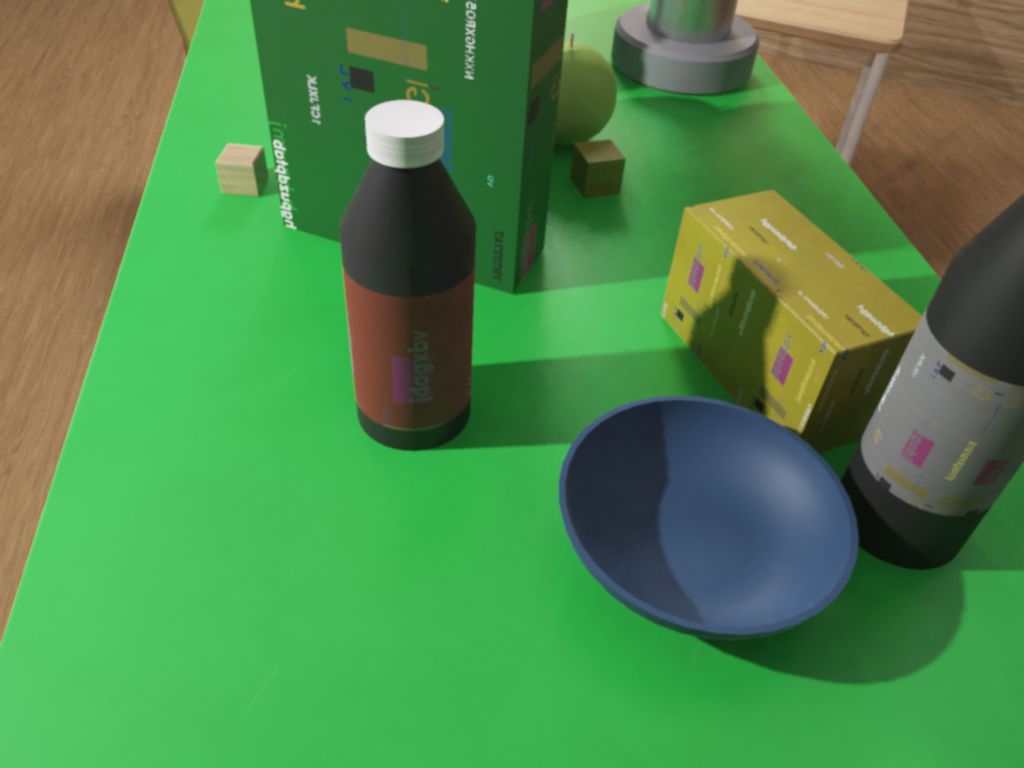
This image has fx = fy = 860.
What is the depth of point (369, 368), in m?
0.393
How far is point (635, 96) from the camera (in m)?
0.723
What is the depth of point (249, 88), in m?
0.694
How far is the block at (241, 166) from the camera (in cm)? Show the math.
Physical size ≈ 3.3 cm
Endpoints: (239, 194), (244, 145)
Size in pixels = √((244 - 239)² + (194 - 145)²) = 49 px
Distance from the camera = focal length × physical size / size in pixels = 860 × 3.3 / 49 = 57.9 cm
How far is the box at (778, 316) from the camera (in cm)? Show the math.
Physical size ≈ 9.3 cm
Endpoints: (721, 384), (838, 246)
Size in pixels = √((838 - 721)² + (384 - 246)²) = 181 px
Distance from the camera = focal length × physical size / size in pixels = 860 × 9.3 / 181 = 44.2 cm
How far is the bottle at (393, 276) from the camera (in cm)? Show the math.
Physical size ≈ 5.6 cm
Endpoints: (343, 276), (474, 276)
Size in pixels = 474 - 343 = 131 px
Distance from the camera = focal length × physical size / size in pixels = 860 × 5.6 / 131 = 36.8 cm
